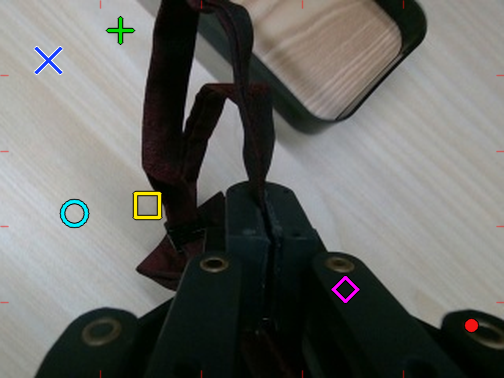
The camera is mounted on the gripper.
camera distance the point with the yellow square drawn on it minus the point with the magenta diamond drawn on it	13 centimeters
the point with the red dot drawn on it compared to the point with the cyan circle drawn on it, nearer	the point with the red dot drawn on it
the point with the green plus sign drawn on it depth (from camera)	20 centimeters
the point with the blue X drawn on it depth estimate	19 centimeters
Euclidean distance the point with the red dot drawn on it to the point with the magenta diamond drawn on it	2 centimeters
